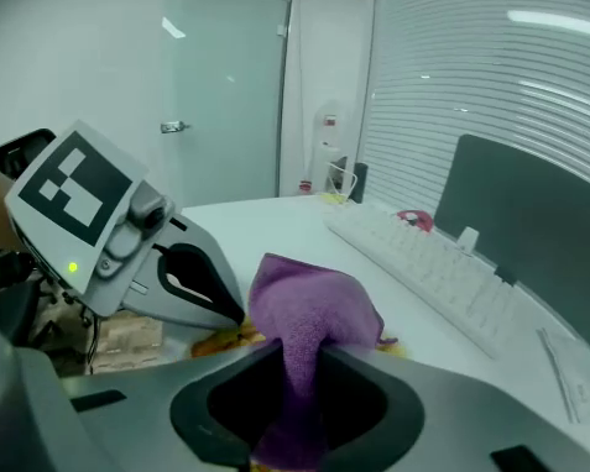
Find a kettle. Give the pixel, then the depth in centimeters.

I can't find the kettle in this picture.

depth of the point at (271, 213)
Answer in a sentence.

I'd say 44.4 cm.

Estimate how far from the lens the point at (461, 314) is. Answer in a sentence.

The depth is 17.3 cm.

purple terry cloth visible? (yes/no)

yes

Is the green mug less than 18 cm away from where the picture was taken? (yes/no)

I'd need a view that shows the green mug, and this one doesn't.

